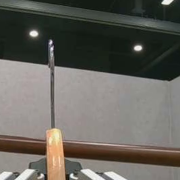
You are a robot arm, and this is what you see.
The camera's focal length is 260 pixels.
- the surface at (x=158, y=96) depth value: 1.78 meters
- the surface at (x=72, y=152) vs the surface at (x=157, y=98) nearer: the surface at (x=72, y=152)
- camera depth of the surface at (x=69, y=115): 1.51 meters
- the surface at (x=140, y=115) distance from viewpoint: 1.69 meters
